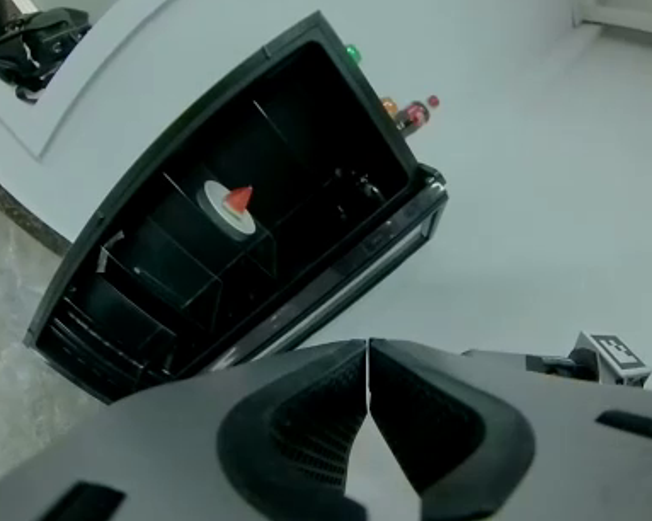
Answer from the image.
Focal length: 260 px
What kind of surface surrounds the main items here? They are on a plain, pale, smooth surface.
Tell me which of the spot at (531, 286) and the spot at (468, 111) sits nearer to the lens. Return JSON. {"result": "spot at (531, 286)"}
How far is it from the plate at pixel (222, 211) over to the spot at (206, 251), in inches? Return JSON. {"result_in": 11.9}
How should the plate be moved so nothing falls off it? Grip its rim and keep it level.
Can you tell if the spot at (472, 147) is more than 50 inches away from the camera? Return JSON. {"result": false}
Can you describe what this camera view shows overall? A large open black container with dividers or shelves inside sits at an angle, and a white plate with a red wedge-shaped item is inside it. A few small colourful items, including what looks like a bottle, stick out beside it. The gripper's dark fingers are at the bottom, and a block with a black-and-white marker is at the right.
